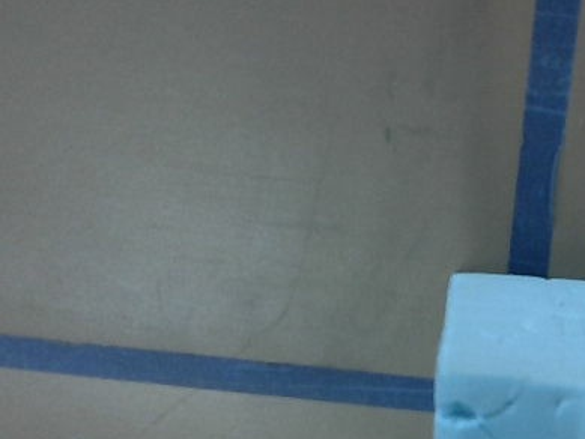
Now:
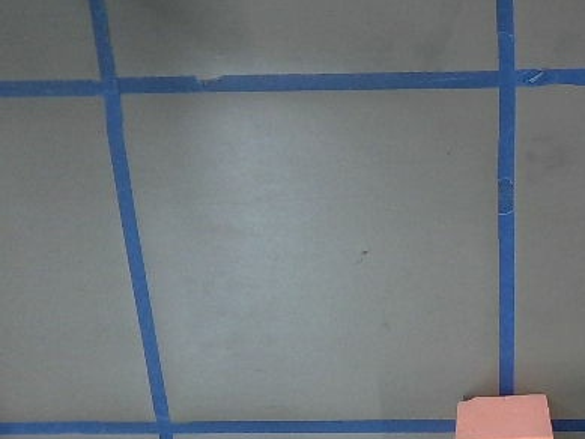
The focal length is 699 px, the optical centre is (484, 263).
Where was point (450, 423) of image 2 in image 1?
out of view
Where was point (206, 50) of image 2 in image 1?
out of view
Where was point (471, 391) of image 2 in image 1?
out of view
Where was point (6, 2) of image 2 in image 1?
out of view
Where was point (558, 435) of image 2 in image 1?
out of view
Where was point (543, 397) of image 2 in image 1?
out of view
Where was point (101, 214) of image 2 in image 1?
out of view
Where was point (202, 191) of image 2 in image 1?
out of view
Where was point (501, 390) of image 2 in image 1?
out of view
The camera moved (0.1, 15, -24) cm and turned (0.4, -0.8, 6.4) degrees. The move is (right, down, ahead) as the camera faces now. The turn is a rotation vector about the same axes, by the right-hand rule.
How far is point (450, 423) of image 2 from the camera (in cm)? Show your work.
In image 1: out of view, so can't triangulate
Depth ≈ 49.8 cm
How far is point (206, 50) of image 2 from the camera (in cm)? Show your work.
In image 1: out of view, so can't triangulate
Depth ≈ 42.5 cm
